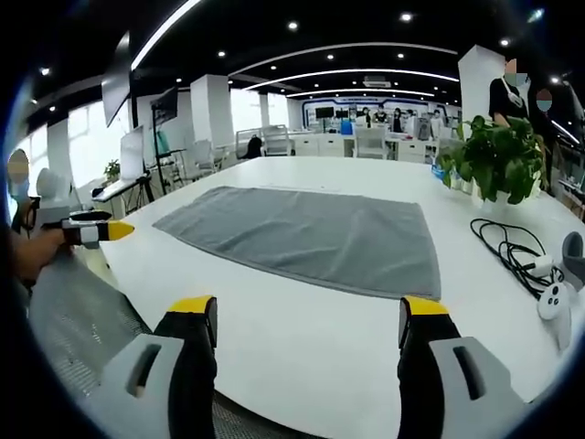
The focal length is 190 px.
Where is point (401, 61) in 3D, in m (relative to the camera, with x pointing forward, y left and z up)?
(3.267, -2.516, 3.853)

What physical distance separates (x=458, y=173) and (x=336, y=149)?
238.8cm

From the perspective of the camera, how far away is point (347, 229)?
1.275ft

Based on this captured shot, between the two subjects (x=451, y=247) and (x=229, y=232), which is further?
(x=229, y=232)

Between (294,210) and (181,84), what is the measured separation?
221.17 inches

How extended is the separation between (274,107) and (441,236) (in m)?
6.95

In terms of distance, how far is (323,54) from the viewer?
3504 mm

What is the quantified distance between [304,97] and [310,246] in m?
7.17

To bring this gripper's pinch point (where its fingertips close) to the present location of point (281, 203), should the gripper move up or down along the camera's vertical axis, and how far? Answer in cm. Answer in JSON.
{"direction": "up", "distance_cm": 8.4}

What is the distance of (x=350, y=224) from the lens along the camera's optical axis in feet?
1.32

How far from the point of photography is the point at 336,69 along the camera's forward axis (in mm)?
4260

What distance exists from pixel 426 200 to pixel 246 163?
3.487ft

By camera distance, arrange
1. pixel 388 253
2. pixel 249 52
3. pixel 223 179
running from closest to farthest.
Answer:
pixel 388 253
pixel 223 179
pixel 249 52

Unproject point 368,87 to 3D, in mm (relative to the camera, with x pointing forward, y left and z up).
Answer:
(5448, -2328, 4432)

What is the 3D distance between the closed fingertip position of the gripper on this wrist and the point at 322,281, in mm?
145

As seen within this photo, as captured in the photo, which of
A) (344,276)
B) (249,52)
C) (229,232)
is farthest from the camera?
(249,52)

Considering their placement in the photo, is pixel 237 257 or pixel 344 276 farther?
pixel 237 257

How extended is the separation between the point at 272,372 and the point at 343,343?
0.08 m

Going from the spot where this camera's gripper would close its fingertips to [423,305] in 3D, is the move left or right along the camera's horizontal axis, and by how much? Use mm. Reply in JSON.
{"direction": "right", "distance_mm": 57}

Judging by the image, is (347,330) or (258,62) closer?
(347,330)

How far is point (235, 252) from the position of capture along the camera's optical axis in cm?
33.4

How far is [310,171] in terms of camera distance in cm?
84.9

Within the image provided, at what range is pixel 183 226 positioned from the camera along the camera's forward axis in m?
0.44

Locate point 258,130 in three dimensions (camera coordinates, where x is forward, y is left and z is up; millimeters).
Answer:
(2995, 743, 1407)

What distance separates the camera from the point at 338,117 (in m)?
5.70

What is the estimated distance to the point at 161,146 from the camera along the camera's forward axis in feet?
5.02

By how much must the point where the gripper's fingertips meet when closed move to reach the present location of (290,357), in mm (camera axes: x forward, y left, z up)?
(36, 24, -97)
